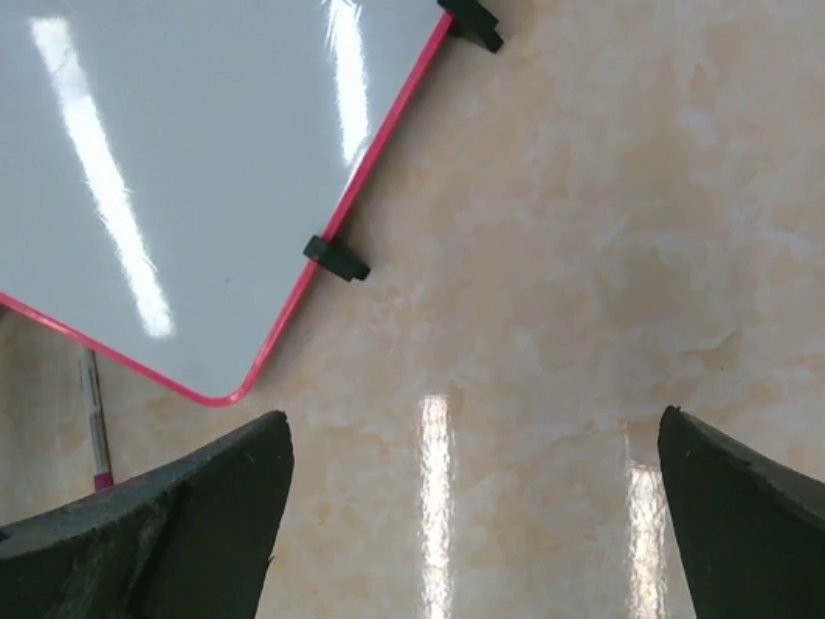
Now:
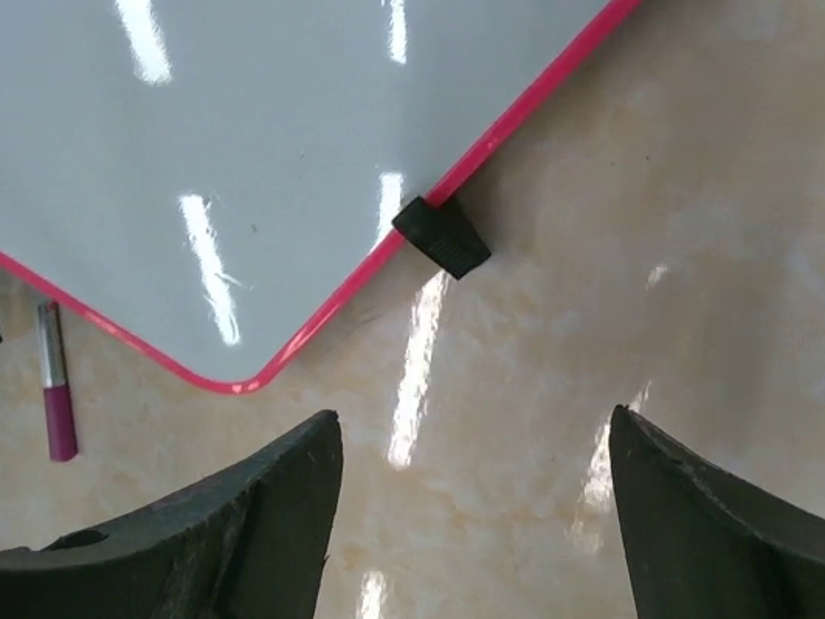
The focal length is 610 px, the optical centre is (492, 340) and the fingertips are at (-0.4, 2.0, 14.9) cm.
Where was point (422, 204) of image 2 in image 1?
[319, 240]
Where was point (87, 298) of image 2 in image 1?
[105, 341]
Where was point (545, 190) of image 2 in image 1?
[390, 224]
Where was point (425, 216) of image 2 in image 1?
[322, 246]
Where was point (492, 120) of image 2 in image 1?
[345, 186]
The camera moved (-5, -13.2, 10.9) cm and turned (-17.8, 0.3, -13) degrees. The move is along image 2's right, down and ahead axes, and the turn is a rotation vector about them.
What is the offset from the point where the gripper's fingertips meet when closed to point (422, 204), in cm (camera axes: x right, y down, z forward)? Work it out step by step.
In image 1: (319, 240)
Lens distortion: small
Corrected for the turn = (319, 240) rotated by (17.8, -0.3, 13) degrees = (348, -15)
Shift in y = -15 − 204 = -219 px
Pixels from centre = -15 − 340 = -355 px
Depth = (focal length × move down − pixels from centre × move ahead) ÷ shift = (610 × (-13.2) − (-355) × 10.9) ÷ (-219) = (-8052 − (-3869.5)) ÷ (-219) = -4182.5 ÷ (-219) = 19.1 cm
Right of the camera = (x − centre x) × depth ÷ focal length = (422 − 492) × 19.1 ÷ 610 = -2.2 cm
Down from the camera = (y − centre y) × depth ÷ focal length = (204 − 340) × 19.1 ÷ 610 = -4.3 cm
From the fingertips = (right, down, depth) − fingertips = (-2.2, -4.3, 19.1) − (-0.4, 2.0, 14.9) = (-1.8, -6.3, 4.2) cm
Would the fingertips close on that exact spot? no
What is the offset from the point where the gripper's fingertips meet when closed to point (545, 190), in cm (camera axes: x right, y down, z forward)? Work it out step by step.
In image 1: (390, 224)
Lens distortion: small
Corrected for the turn = (390, 224) rotated by (17.8, -0.3, 13) degrees = (429, -15)
Shift in y = -15 − 190 = -205 px
Pixels from centre = -15 − 340 = -355 px
Depth = (focal length × move down − pixels from centre × move ahead) ÷ shift = (610 × (-13.2) − (-355) × 10.9) ÷ (-205) = (-8052 − (-3869.5)) ÷ (-205) = -4182.5 ÷ (-205) = 20.4 cm
Right of the camera = (x − centre x) × depth ÷ focal length = (545 − 492) × 20.4 ÷ 610 = 1.8 cm
Down from the camera = (y − centre y) × depth ÷ focal length = (190 − 340) × 20.4 ÷ 610 = -5.0 cm
From the fingertips = (right, down, depth) − fingertips = (1.8, -5.0, 20.4) − (-0.4, 2.0, 14.9) = (2.2, -7.0, 5.5) cm
Would the fingertips close on that exact spot? no
